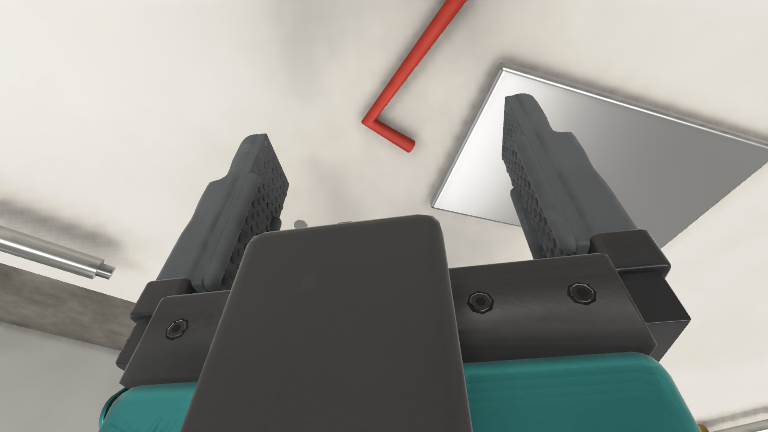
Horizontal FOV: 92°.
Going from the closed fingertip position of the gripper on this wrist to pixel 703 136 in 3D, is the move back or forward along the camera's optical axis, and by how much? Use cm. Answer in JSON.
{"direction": "forward", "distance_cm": 5.1}

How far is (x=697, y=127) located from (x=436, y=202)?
14.8 cm

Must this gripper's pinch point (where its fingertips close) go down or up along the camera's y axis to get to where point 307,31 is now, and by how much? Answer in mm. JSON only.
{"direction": "up", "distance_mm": 58}

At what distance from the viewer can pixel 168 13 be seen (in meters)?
0.17

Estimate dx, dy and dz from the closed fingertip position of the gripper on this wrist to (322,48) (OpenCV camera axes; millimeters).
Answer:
(-31, -52, 26)

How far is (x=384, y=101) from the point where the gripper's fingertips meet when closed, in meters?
0.05

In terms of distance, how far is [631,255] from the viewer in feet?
0.26

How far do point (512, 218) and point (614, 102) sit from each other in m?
0.09

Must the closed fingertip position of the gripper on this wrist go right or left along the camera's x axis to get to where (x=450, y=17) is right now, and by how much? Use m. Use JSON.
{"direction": "right", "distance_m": 0.028}

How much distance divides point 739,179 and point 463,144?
17.4 centimetres

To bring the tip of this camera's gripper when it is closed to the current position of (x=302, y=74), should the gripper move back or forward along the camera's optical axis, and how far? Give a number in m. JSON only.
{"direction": "forward", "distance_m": 0.035}

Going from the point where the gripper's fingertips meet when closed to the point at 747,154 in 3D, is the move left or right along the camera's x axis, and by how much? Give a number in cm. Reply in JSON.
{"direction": "right", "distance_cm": 20.9}

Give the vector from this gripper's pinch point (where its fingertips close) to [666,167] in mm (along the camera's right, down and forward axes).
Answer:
(168, 1, 66)

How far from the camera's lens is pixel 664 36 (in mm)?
177

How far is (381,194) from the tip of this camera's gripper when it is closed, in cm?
9.4

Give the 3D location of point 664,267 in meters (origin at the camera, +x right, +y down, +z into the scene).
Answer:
(0.058, 0.011, 0.077)

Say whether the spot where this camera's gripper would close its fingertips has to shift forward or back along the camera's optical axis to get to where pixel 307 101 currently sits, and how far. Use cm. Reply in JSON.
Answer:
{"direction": "forward", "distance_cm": 4.6}

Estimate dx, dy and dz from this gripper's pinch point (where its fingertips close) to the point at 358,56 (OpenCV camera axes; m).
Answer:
(-0.014, -0.049, 0.029)

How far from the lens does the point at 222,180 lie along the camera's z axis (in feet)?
0.43

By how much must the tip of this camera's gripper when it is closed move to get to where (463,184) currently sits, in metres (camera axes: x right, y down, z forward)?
(0.048, 0.010, 0.076)
